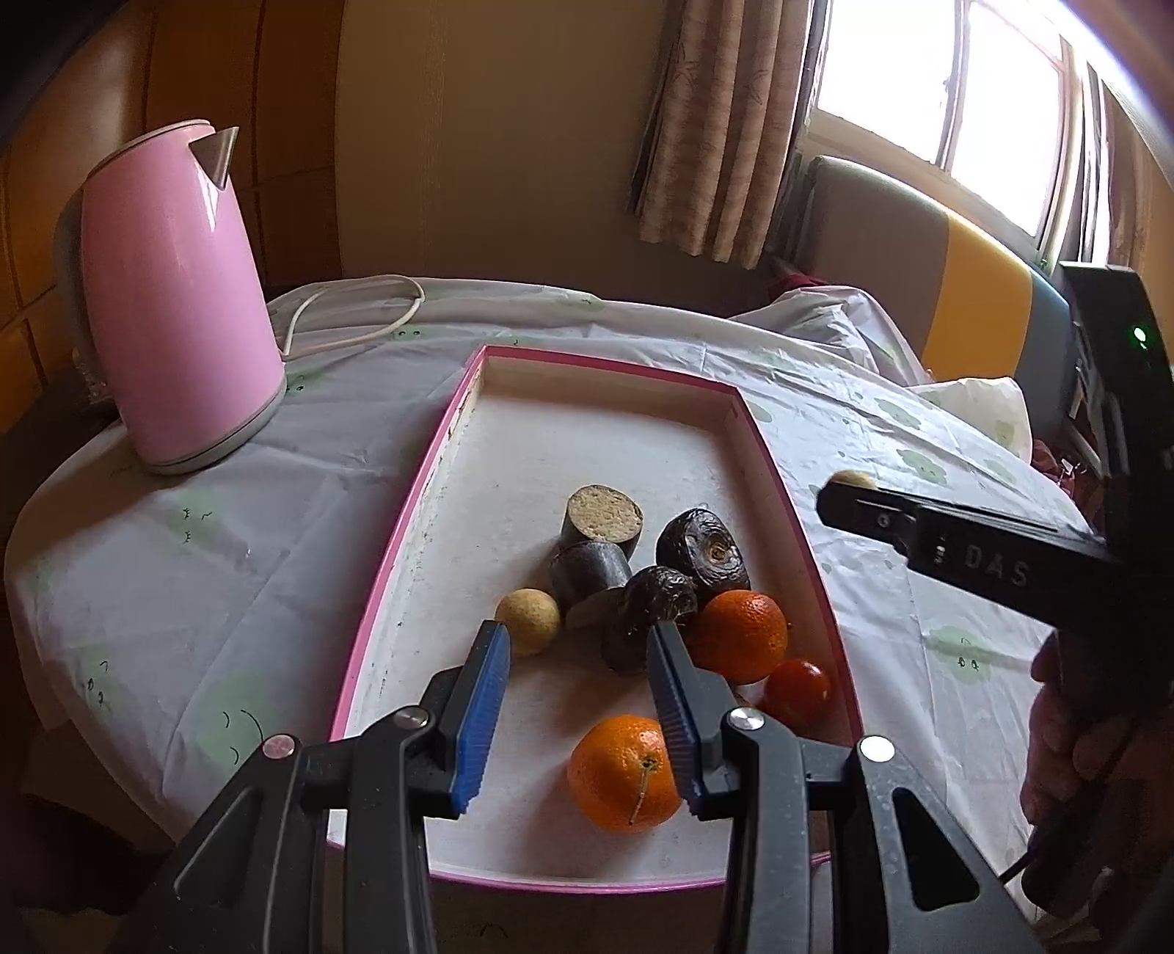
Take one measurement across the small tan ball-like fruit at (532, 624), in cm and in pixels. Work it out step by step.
Real size: about 2.5 cm
Edges: (514, 591), (545, 648)
Apparent size = sqrt((545 - 514)^2 + (648 - 591)^2) = 65 px
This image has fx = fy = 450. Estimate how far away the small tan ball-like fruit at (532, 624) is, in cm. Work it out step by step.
Depth = focal length * real size / apparent size = 450 * 2.5 / 65 = 17.3 cm
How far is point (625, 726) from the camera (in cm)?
13.2
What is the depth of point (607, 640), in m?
0.16
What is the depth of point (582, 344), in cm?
37.6
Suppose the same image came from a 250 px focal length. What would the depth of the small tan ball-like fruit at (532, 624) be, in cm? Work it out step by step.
Depth = focal length * real size / apparent size = 250 * 2.5 / 65 = 9.6 cm
